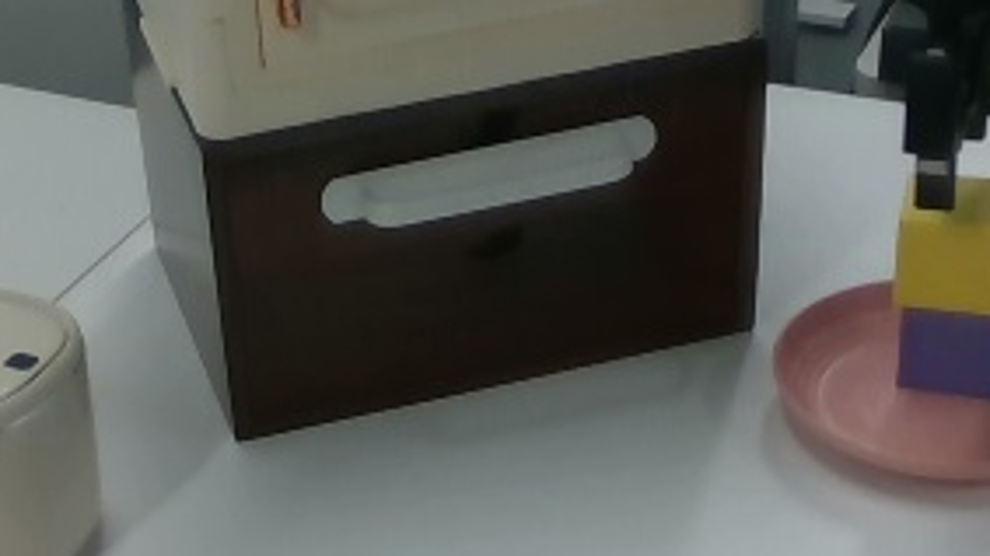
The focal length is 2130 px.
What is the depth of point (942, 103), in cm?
114.9
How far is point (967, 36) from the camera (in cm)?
116.1
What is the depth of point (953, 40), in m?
1.165
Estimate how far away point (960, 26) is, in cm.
115.8
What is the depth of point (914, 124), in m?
1.160
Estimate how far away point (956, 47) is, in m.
1.162
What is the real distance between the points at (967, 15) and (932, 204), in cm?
11.0
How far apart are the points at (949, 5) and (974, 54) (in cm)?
3.9
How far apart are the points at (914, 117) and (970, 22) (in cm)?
6.1
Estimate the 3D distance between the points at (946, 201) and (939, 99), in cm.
7.0
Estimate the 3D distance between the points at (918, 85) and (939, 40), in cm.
3.4
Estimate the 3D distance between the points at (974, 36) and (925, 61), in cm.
5.0
